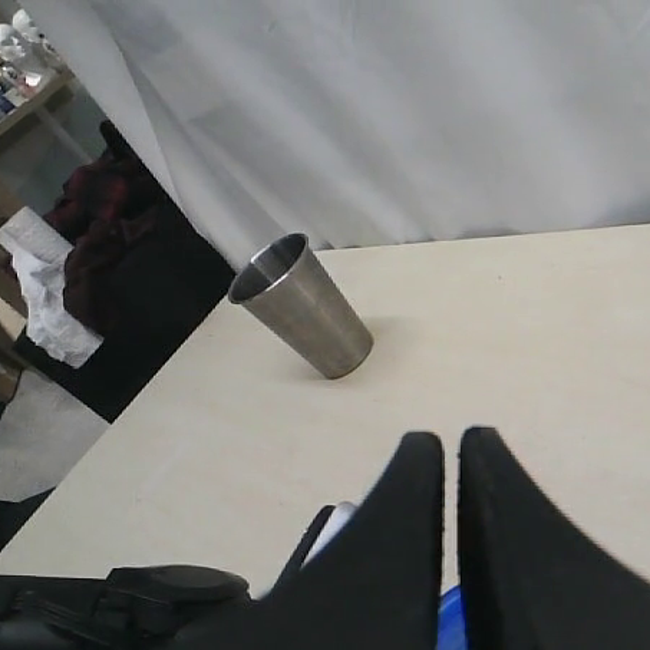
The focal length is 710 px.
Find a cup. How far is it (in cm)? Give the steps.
Pixel: (287, 290)
Edge pixels: (253, 257), (370, 349)
Size in pixels = √((370 - 253)² + (349 - 257)²) = 149 px
True size ≈ 14.1 cm
Distance = focal length × true size / size in pixels = 710 × 14.1 / 149 = 67.2 cm
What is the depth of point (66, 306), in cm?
92.1
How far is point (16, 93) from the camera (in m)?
3.67
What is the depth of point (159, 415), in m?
0.83
